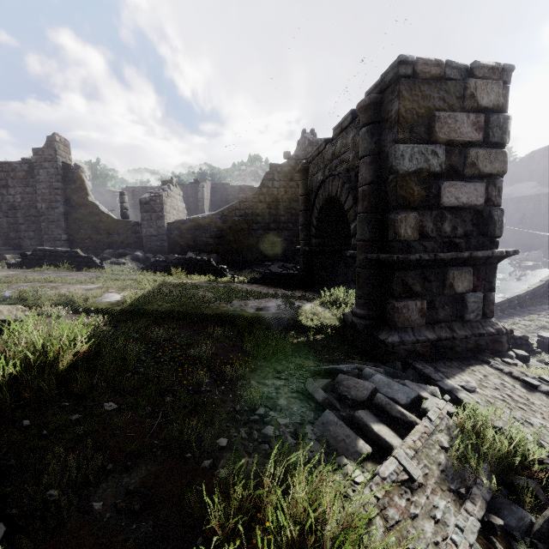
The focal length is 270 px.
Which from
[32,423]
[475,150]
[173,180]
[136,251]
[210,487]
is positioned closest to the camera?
[210,487]

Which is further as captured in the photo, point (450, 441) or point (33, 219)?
point (33, 219)

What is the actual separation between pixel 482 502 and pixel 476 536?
40 cm

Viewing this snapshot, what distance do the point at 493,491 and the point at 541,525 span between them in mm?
386

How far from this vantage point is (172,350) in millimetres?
5207

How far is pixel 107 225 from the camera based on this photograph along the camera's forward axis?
15953 millimetres

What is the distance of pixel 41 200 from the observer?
15.4 meters

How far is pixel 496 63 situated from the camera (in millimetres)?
5434

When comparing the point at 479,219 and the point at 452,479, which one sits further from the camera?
the point at 479,219

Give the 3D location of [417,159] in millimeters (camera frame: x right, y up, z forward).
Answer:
(2823, 2281, 5426)

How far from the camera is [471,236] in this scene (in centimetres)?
595

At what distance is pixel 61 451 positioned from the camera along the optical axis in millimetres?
2494

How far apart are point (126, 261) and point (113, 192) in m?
32.9

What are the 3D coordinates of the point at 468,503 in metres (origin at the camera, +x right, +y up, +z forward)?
(1.97, -2.32, 2.79)

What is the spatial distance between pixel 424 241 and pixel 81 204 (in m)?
17.7

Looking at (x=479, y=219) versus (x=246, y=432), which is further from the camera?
(x=479, y=219)

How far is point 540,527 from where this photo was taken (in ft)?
8.59

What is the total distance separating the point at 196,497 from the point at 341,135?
28.3ft

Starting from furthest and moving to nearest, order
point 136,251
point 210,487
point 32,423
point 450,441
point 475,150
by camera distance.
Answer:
point 136,251 → point 475,150 → point 450,441 → point 32,423 → point 210,487

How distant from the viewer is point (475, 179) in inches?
228

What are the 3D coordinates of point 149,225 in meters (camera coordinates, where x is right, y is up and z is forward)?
(-7.20, 2.84, 15.83)

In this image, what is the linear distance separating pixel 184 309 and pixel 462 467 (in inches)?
235

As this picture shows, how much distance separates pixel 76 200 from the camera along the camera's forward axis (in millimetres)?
15703
